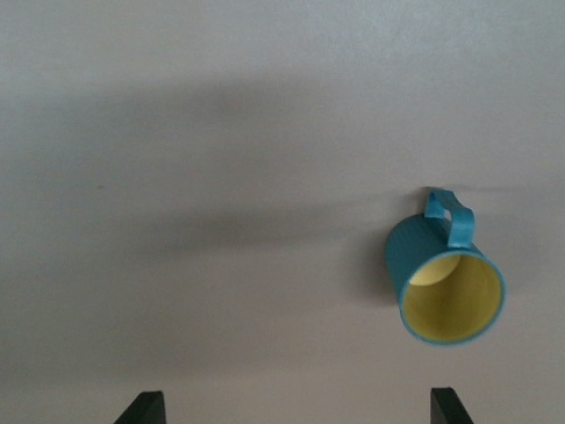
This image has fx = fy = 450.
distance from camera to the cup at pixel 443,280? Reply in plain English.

0.439m or so.

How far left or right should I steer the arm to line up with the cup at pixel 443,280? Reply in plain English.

0.123m to the right, approximately.

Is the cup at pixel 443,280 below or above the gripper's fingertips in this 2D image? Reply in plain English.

The cup at pixel 443,280 appears above the gripper's fingertips in the 2D image.

